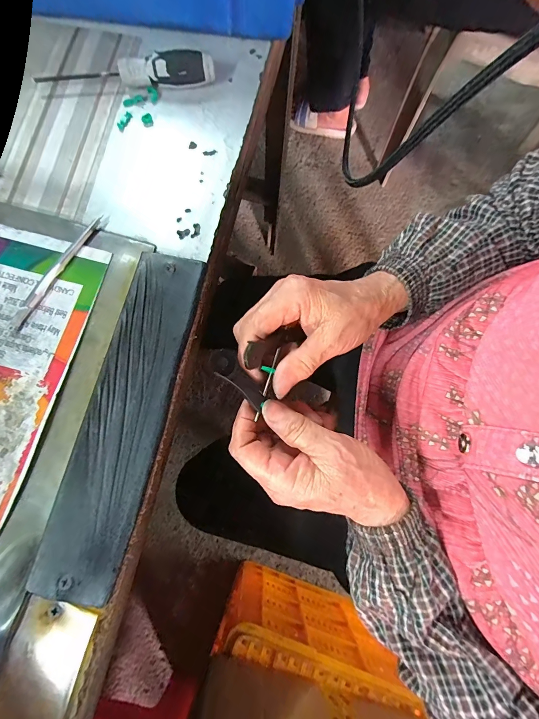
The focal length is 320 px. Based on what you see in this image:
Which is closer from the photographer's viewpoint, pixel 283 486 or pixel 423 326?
pixel 283 486

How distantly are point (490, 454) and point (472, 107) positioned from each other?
139.8cm

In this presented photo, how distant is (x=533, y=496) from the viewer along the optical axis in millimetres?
163

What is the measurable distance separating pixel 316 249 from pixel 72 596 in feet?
3.172

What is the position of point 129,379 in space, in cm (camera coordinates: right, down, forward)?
(-9.4, 1.4, 21.4)

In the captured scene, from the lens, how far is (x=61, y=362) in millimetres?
223

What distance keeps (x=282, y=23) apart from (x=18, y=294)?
320mm

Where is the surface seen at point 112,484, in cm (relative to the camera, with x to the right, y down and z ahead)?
(-9.9, 7.9, 20.0)

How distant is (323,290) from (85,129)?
24.9cm

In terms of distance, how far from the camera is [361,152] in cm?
108.0

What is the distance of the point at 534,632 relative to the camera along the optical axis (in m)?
0.167

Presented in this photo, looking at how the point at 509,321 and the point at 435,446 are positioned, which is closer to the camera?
the point at 509,321

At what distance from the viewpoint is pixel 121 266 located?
0.241 meters

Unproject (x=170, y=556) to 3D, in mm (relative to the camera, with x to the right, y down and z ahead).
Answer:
(-245, 489, 790)

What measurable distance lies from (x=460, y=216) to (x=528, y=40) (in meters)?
0.228

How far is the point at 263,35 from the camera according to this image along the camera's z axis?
290mm

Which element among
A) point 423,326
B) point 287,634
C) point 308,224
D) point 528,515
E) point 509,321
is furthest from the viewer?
point 308,224

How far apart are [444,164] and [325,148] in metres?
0.422

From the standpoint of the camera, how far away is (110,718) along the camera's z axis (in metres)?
0.593

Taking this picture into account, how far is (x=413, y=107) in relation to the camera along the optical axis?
87.8 centimetres

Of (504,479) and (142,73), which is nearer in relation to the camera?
(504,479)

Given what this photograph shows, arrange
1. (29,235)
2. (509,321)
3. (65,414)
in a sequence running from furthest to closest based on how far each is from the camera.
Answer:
(29,235) → (65,414) → (509,321)

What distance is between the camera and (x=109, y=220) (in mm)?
251
